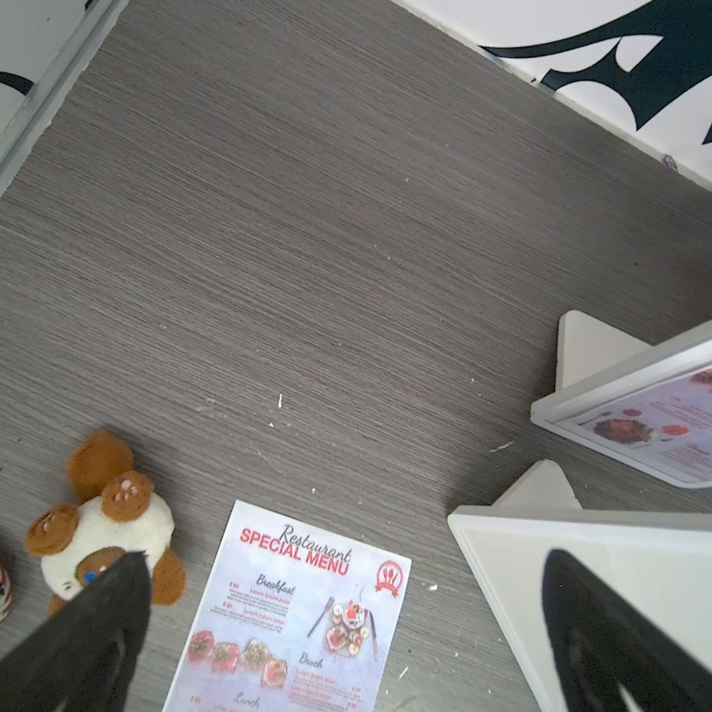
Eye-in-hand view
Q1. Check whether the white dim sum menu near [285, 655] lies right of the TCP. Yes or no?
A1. No.

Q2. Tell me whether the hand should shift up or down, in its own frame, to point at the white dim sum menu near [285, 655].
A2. Down.

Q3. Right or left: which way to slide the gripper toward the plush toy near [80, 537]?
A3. Left.

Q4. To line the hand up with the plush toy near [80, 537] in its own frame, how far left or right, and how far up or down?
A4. 15.1 cm to the left and 11.2 cm down.

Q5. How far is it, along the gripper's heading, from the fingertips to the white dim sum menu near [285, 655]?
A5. 9.4 cm.

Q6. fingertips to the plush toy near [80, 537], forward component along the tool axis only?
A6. 10.1 cm.

